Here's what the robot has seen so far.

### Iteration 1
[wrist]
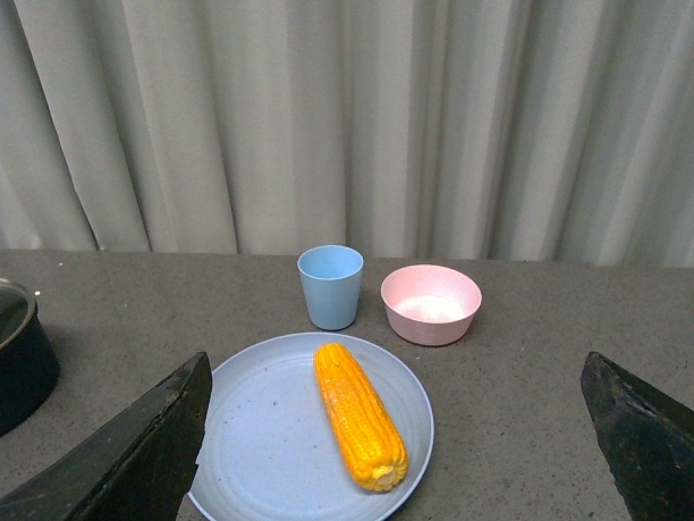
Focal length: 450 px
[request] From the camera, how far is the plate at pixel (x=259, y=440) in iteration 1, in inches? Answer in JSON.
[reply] {"value_in": 16.2}

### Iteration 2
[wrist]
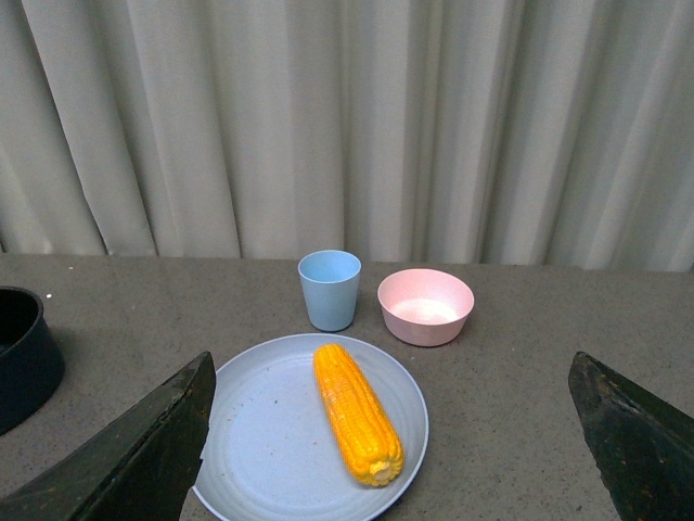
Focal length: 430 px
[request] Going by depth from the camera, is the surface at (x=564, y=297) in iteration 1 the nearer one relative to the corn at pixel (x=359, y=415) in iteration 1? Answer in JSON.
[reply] {"value": false}
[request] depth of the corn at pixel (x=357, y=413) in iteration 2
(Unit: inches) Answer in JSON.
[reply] {"value_in": 14.9}
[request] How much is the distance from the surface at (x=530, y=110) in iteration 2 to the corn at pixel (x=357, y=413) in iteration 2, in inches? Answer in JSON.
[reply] {"value_in": 18.8}
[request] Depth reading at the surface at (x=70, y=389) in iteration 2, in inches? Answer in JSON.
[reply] {"value_in": 18.6}
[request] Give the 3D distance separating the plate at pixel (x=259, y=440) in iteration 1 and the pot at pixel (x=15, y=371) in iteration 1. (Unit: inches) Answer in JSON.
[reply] {"value_in": 9.7}
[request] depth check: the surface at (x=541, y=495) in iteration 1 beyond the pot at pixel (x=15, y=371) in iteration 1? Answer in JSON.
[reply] {"value": false}
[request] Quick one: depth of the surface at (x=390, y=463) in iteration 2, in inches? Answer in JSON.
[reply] {"value_in": 13.9}
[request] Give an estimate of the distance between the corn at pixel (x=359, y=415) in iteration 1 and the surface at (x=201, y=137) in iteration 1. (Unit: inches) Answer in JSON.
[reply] {"value_in": 16.4}
